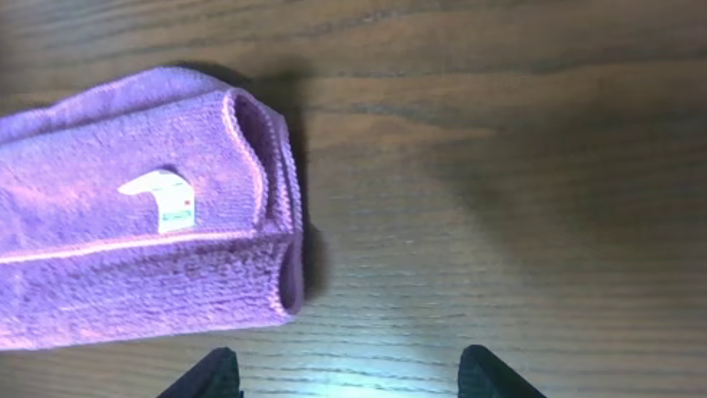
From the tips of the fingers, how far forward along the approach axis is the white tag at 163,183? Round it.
about 4 in
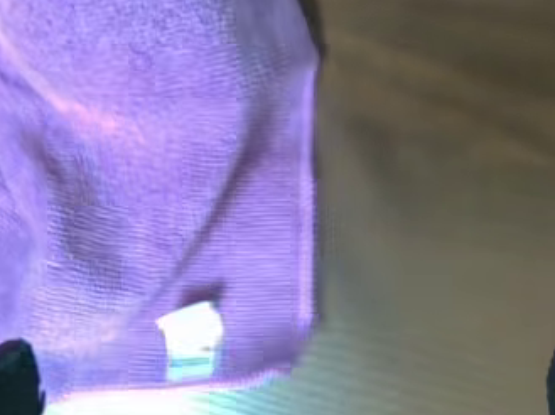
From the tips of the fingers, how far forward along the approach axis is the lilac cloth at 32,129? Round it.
about 5 in
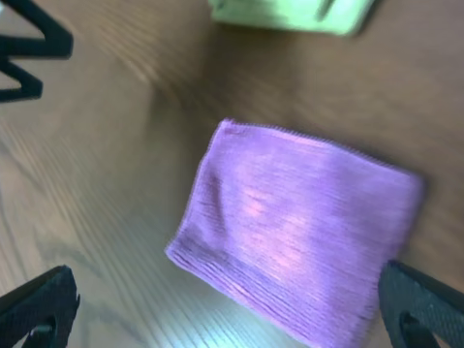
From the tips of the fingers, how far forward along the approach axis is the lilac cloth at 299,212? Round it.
about 4 in
